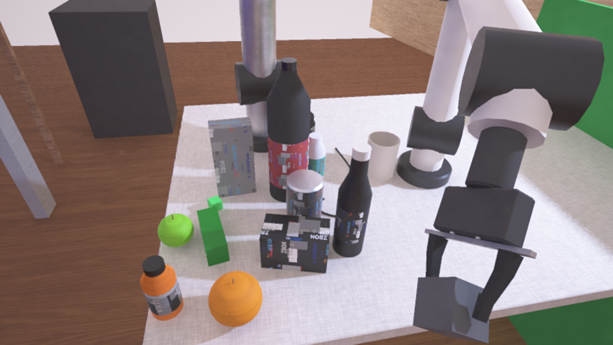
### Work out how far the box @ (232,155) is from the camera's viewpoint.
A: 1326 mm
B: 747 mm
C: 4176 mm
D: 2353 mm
B

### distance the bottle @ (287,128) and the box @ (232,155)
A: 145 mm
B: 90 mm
A

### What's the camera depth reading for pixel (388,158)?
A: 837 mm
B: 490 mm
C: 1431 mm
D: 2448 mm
A

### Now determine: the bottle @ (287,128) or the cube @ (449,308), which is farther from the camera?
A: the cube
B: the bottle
B

